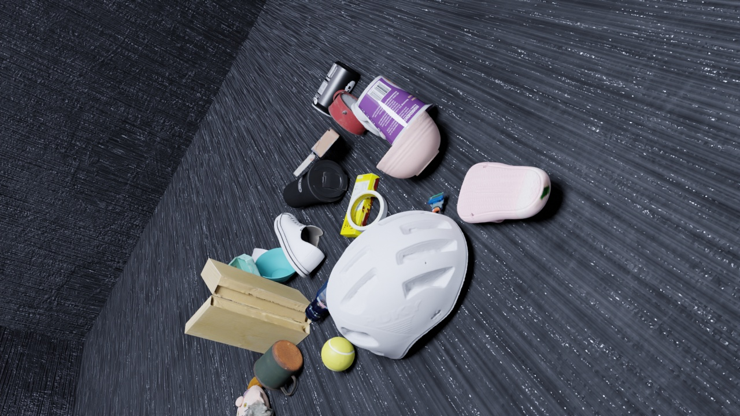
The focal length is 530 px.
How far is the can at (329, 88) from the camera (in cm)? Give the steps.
Edge pixels: (349, 66), (321, 112)
Real span parallel to the image plane ≈ 15.3 cm
Apparent span = √((349 − 321)² + (112 − 66)²) = 54 px
Depth = focal length × real span ÷ apparent span = 530 × 15.3 ÷ 54 = 150.2 cm
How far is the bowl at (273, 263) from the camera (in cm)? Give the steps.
Edge pixels: (265, 251), (284, 282)
Real span parallel to the image plane ≈ 9.6 cm
Apparent span = √((284 − 265)² + (282 − 251)²) = 36 px
Depth = focal length × real span ÷ apparent span = 530 × 9.6 ÷ 36 = 141.3 cm
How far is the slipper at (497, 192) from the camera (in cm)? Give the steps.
Edge pixels: (459, 192), (550, 192)
Real span parallel to the image plane ≈ 14.7 cm
Apparent span = 550 − 459 = 91 px
Depth = focal length × real span ÷ apparent span = 530 × 14.7 ÷ 91 = 85.6 cm
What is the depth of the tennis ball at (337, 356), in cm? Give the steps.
Edge pixels: (337, 336), (337, 371)
Real span parallel to the image plane ≈ 6.9 cm
Apparent span = 371 − 336 = 35 px
Depth = focal length × real span ÷ apparent span = 530 × 6.9 ÷ 35 = 104.5 cm
